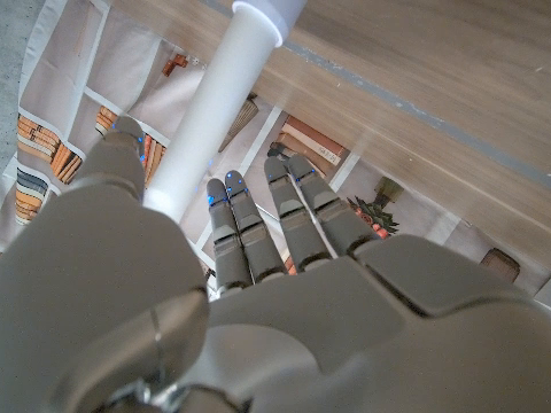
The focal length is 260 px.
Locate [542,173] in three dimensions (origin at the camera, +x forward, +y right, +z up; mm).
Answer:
(218, 191, 21)

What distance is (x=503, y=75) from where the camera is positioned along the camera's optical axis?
0.15 meters

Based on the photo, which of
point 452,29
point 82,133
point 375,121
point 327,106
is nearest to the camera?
point 452,29

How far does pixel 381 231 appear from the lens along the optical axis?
489 mm

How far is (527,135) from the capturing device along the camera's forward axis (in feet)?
0.62

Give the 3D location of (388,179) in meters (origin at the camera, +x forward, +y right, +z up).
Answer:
(0.493, 0.196, 0.043)

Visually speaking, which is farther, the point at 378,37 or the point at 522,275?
the point at 522,275

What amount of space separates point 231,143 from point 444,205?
15.57 inches

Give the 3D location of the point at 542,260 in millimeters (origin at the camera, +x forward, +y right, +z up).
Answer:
(427, 375, -73)

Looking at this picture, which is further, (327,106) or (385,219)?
(385,219)

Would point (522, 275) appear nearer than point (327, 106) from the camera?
No

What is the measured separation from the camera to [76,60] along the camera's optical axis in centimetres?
63.3

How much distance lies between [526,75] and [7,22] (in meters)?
1.05

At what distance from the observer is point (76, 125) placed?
0.65 meters

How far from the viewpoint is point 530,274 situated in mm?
460

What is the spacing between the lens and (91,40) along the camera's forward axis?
2.024 feet

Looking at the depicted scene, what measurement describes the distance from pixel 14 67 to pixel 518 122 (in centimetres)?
110.1

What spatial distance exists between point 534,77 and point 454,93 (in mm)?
45

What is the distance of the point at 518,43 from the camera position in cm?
13.4

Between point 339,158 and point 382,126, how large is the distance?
0.654 ft

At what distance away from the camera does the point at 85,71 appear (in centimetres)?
62.9

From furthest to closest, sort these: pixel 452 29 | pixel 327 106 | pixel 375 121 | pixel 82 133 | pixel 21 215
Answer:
pixel 21 215, pixel 82 133, pixel 327 106, pixel 375 121, pixel 452 29

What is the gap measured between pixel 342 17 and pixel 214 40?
0.853 feet
